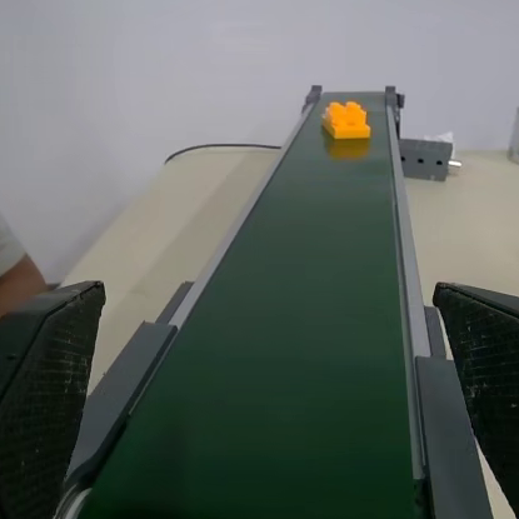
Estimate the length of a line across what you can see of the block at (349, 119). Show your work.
Physical size ≈ 4.0 cm
Endpoints: (323, 121), (366, 119)
Size in pixels = √((366 − 323)² + (121 − 119)²) = 43 px
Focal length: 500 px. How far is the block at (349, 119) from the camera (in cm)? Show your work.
Distance = focal length × physical size ÷ size in pixels = 500 × 4.0 ÷ 43 = 46.5 cm
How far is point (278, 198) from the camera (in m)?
0.30
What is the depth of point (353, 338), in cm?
17.1
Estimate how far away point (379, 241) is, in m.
0.24
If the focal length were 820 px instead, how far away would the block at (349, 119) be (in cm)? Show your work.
Distance = focal length × physical size ÷ size in pixels = 820 × 4.0 ÷ 43 = 76.3 cm
